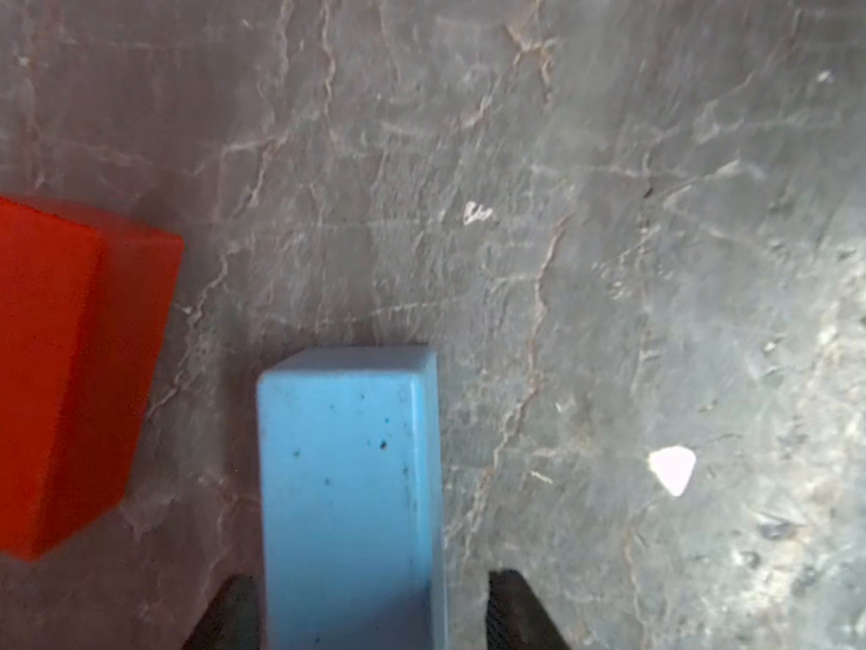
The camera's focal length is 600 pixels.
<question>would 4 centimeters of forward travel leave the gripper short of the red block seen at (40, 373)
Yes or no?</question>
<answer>no</answer>
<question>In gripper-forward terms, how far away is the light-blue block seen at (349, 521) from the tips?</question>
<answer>approximately 8 millimeters</answer>
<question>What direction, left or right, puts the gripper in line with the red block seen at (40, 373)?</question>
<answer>left</answer>
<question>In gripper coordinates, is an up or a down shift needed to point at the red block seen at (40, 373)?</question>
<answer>up</answer>
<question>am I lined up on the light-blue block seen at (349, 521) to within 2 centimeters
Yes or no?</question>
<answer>yes</answer>
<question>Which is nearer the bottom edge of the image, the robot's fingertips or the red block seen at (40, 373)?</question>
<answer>the robot's fingertips</answer>
